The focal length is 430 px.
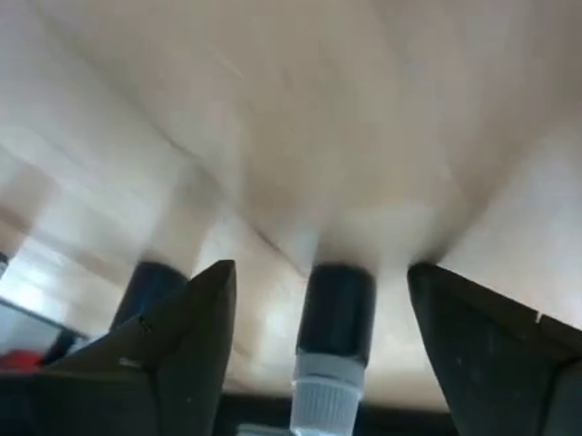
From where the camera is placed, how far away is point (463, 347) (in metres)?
0.086

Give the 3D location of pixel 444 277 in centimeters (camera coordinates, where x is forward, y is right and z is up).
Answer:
(9.8, 3.5, -1.3)

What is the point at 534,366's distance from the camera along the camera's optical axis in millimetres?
65

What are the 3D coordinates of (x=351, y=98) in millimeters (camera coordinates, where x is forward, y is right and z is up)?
(66, 9, 18)

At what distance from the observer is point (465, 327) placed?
85 mm

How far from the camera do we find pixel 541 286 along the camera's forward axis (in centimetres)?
9.8

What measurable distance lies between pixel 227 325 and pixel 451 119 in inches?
2.33

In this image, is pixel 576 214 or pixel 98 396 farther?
pixel 576 214

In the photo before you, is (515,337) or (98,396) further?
(515,337)

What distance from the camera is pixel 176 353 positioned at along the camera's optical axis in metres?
0.064

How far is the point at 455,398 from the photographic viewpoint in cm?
9.0

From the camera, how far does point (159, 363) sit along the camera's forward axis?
0.060m

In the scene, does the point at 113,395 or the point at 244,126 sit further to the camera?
the point at 244,126

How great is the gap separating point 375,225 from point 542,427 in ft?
0.151

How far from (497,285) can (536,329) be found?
3.1cm

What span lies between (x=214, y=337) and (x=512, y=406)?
5.3 centimetres

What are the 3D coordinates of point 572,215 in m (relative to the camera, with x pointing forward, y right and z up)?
(0.076, 0.050, 0.001)

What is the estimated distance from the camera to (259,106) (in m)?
0.072

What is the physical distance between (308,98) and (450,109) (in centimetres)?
2.2

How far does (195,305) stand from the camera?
0.080 m
